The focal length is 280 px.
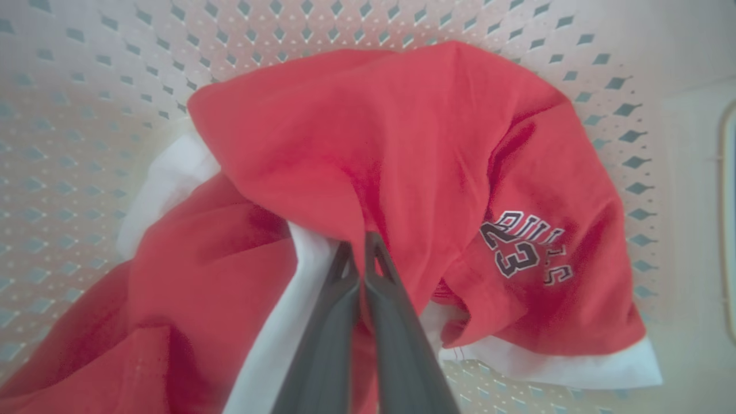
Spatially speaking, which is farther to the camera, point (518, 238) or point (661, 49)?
point (518, 238)

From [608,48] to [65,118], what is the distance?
0.270m

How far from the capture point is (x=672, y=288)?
111 millimetres

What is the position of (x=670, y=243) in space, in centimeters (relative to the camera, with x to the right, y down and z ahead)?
(12.7, 1.1, 11.3)

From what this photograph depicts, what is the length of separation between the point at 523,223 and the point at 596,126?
0.195 feet

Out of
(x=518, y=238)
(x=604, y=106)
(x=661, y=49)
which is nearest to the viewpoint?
(x=661, y=49)

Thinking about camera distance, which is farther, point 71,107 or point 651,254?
point 71,107

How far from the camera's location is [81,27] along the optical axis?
12.5 cm

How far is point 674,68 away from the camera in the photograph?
0.102 m

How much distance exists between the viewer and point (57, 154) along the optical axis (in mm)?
141

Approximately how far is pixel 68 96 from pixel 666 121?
11.16 inches

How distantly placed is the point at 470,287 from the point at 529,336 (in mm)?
47

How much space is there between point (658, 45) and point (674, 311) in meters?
0.109

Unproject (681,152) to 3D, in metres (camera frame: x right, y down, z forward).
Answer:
(0.125, -0.026, 0.106)

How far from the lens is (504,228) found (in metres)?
0.166

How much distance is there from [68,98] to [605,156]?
27.5 centimetres

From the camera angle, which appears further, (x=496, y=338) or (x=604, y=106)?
(x=496, y=338)

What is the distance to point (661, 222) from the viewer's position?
0.115 metres

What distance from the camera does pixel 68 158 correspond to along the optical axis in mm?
143

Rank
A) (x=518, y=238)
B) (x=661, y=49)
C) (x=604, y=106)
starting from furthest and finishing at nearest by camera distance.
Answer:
(x=518, y=238)
(x=604, y=106)
(x=661, y=49)

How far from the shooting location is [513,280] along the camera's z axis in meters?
0.176

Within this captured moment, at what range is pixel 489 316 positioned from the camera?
169mm

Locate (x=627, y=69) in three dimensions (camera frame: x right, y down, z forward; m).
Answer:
(0.110, -0.063, 0.114)
